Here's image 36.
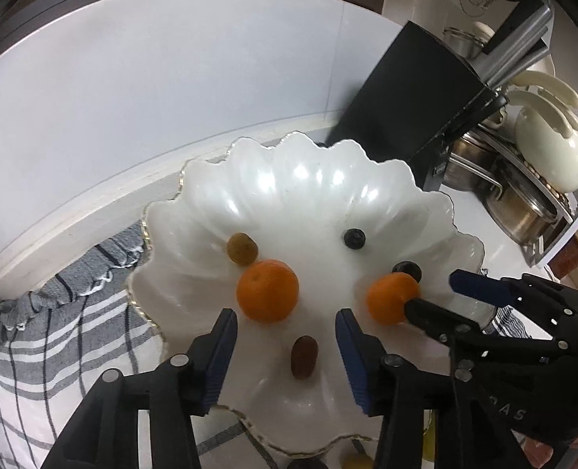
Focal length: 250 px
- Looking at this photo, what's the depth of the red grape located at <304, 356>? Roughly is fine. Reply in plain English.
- Close to 15 cm.
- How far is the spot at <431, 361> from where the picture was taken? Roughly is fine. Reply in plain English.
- Looks like 14 cm.
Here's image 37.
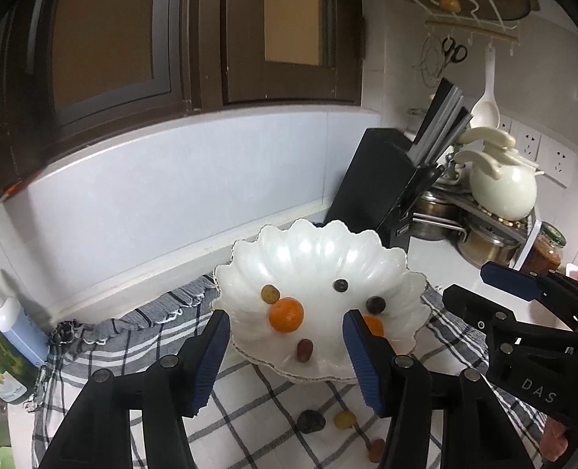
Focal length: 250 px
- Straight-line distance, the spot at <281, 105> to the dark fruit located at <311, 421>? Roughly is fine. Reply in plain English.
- About 49 cm apart.
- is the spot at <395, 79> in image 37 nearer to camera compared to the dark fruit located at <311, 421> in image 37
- no
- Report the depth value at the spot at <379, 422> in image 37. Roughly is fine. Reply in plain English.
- Somewhere near 20 cm.
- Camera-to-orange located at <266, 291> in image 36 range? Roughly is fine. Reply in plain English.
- Its depth is about 16 cm.
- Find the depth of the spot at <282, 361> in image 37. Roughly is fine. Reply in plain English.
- 25 cm, roughly.
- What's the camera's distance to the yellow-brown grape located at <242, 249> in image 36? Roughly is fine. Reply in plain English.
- The camera is 20 cm from the yellow-brown grape located at <242, 249> in image 36.
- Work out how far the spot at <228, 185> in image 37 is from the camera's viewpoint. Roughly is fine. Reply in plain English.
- I'd say 38 cm.
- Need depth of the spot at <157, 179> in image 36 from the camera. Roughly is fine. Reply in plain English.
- It's about 23 cm away.
